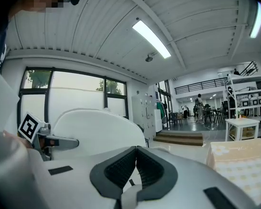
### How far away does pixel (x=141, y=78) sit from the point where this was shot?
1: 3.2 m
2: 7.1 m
1

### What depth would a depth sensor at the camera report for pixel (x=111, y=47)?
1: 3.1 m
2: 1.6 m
2

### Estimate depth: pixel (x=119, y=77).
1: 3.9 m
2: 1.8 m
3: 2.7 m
3

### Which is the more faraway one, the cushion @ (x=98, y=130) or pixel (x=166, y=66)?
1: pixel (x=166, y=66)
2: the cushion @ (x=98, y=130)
1

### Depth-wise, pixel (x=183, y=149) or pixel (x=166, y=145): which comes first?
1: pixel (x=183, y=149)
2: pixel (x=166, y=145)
1

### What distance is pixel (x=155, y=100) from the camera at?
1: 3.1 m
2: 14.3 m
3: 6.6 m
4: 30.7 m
1

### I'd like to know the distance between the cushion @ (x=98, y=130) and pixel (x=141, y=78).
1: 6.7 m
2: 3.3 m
2

